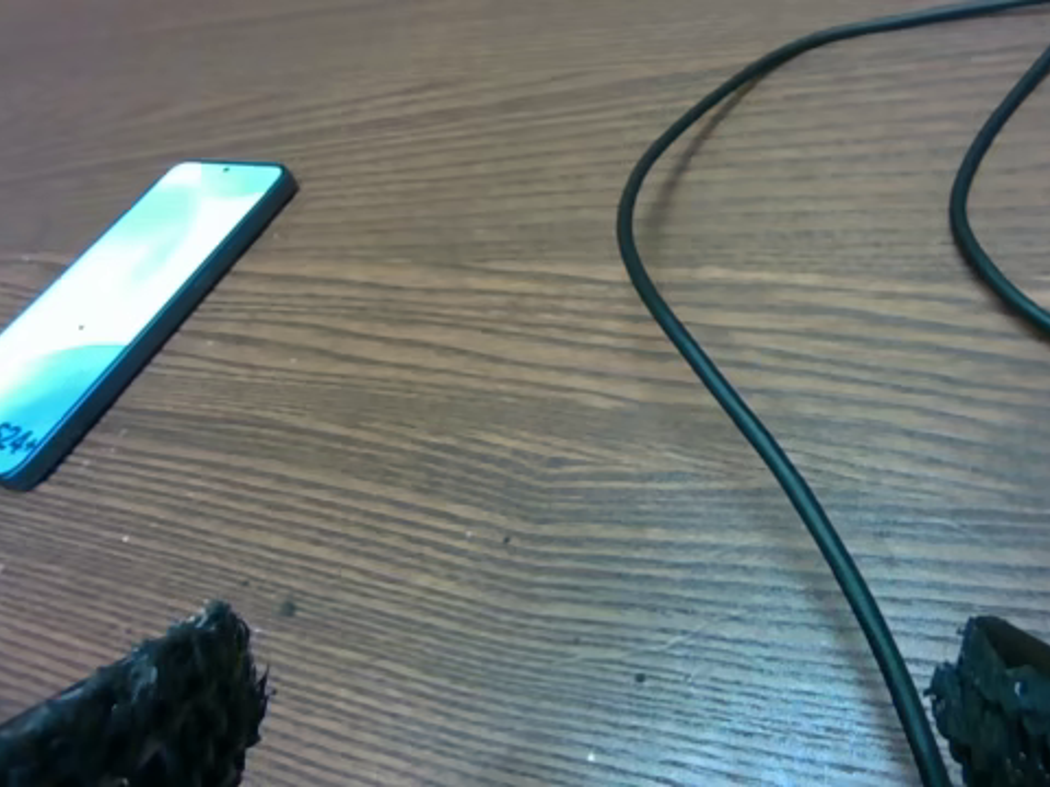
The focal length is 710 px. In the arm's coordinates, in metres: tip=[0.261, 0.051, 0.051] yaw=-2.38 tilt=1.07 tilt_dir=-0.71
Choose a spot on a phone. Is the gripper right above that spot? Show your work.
Phone: at (12, 414)
Where the gripper would land: (674, 741)
Error right in the image ≈ -0.225 m
Error up in the image ≈ 0.109 m
Image right, in the arm's axes = (cos(yaw), sin(yaw)) = (cos(-2.38), sin(-2.38)) = (-0.724, -0.690)
Image up, in the arm's axes = (-sin(yaw), cos(yaw)) = (0.690, -0.724)
Move = error right × image right + error up × image up = -0.225 × (-0.724, -0.690) + 0.109 × (0.690, -0.724) = (0.238, 0.076) m
New position = tip + move = (0.261, 0.051) + (0.238, 0.076) = (0.499, 0.127) m
Length of the move = √(0.238² + 0.076²) = 0.250 m
Lined up (within 0.02 m)? 0.250 ≥ 0.02, so no
